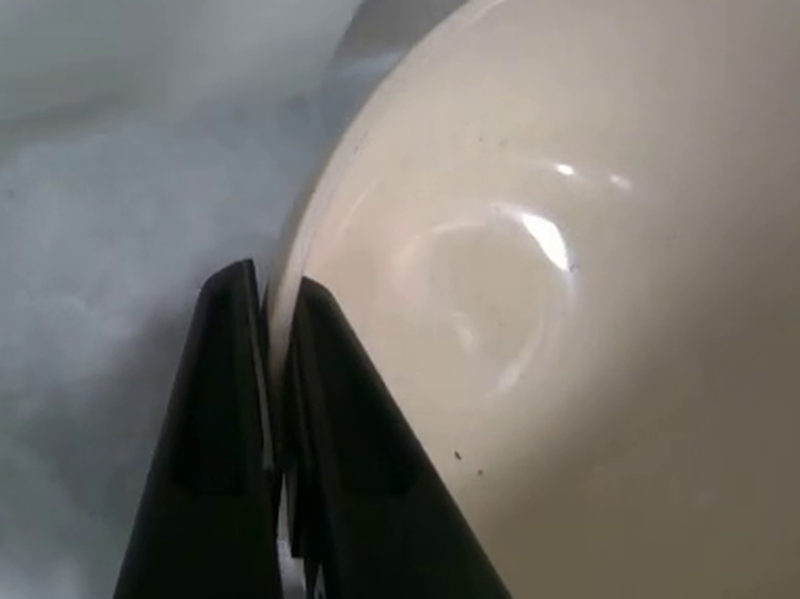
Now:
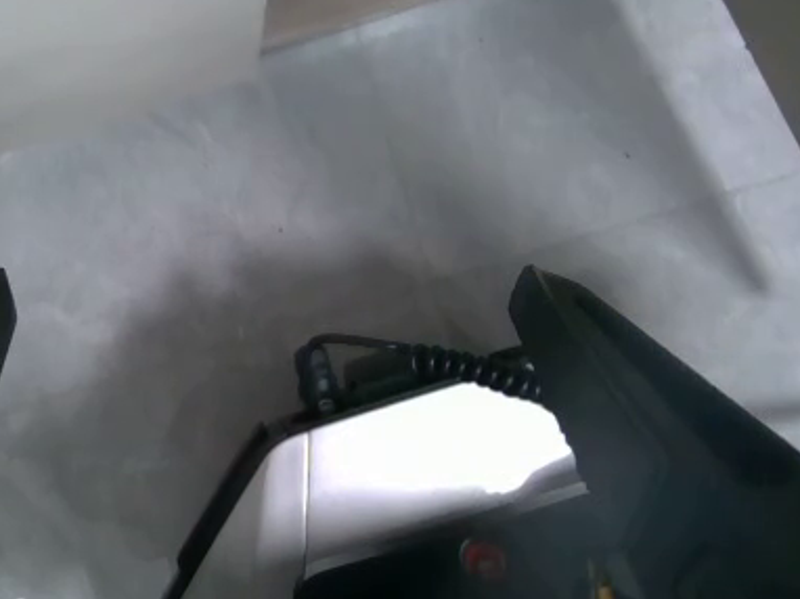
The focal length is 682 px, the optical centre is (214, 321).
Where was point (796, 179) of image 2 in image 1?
out of view
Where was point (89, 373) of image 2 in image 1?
[105, 368]
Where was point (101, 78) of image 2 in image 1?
[166, 82]
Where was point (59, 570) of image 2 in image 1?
[53, 559]
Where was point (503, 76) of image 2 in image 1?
hidden
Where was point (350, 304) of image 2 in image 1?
hidden
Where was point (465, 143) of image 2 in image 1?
hidden
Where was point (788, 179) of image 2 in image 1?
out of view
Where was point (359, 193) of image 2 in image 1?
hidden
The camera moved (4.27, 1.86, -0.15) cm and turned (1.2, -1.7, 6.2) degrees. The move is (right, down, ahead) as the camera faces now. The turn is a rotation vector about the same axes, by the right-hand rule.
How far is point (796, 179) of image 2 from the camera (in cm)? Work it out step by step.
Match in image 1: out of view, so can't triangulate
Depth by eye ~ 67.3 cm
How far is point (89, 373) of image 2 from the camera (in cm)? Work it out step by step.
Match in image 1: (105, 368)
Lens distortion: small
With the camera's turn undone = (105, 368) rotated by (-1.2, 1.7, -6.2) degrees = (132, 393)
Shift in x = 132 - 89 = 43 px
Pixels from centre = 132 - 214 = -82 px
Depth = (focal length * move right - pixels from centre * move ahead) / shift = (682 * 4.27 - (-82) * (-0.15)) / 43 = (2912.14 - 12.3) / 43 = 2899.84 / 43 = 67.4 cm
